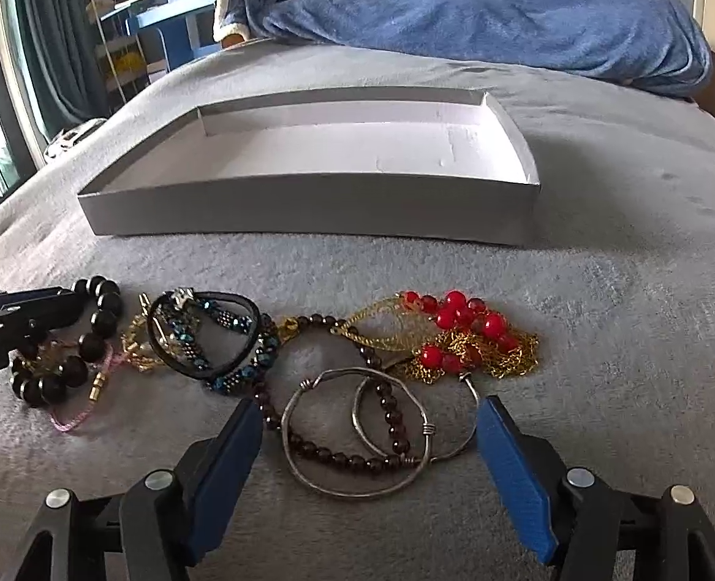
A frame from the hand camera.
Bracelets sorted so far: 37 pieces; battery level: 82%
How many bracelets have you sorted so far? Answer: 37 pieces
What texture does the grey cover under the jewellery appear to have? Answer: Soft and fuzzy, like plush fleece
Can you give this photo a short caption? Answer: Assorted jewellery and an open box on a bed
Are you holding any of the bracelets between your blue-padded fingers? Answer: No
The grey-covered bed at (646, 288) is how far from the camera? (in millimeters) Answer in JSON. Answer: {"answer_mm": 159}
